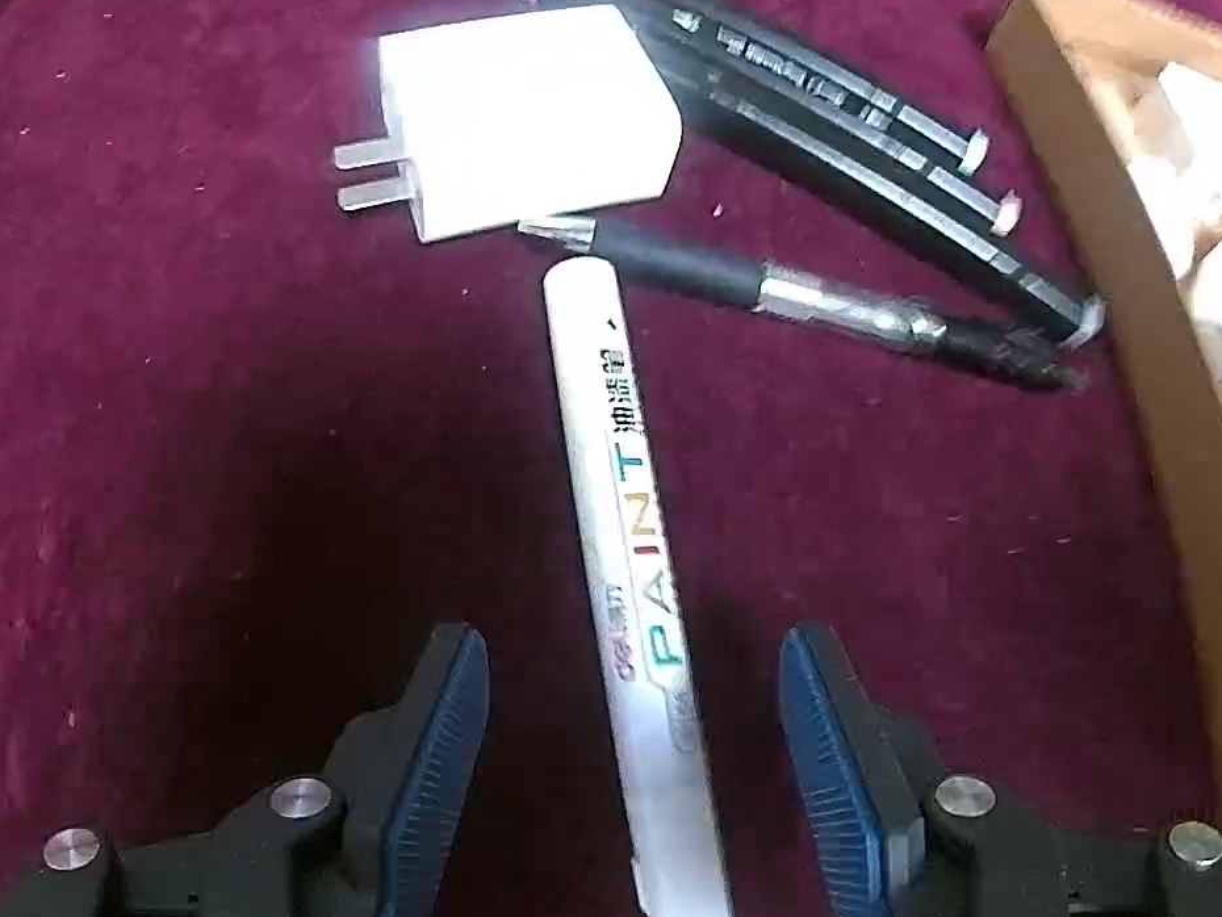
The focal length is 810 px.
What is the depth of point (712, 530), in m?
0.159
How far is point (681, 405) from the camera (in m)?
0.168
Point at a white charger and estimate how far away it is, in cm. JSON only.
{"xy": [528, 116], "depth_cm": 15.5}
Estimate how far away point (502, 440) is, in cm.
15.7
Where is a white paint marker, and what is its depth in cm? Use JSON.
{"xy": [682, 887], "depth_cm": 11.9}
